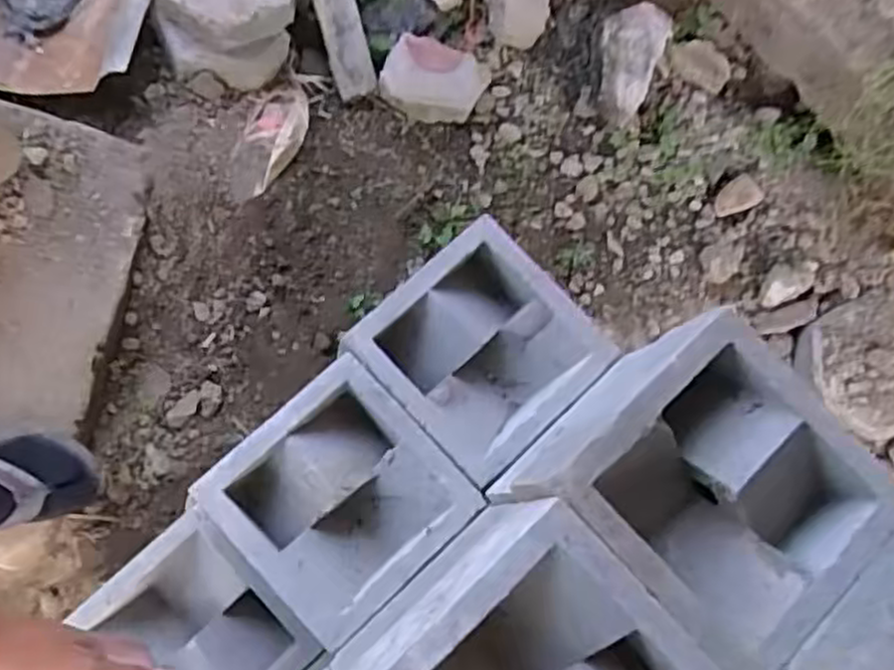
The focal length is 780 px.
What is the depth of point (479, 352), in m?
0.753
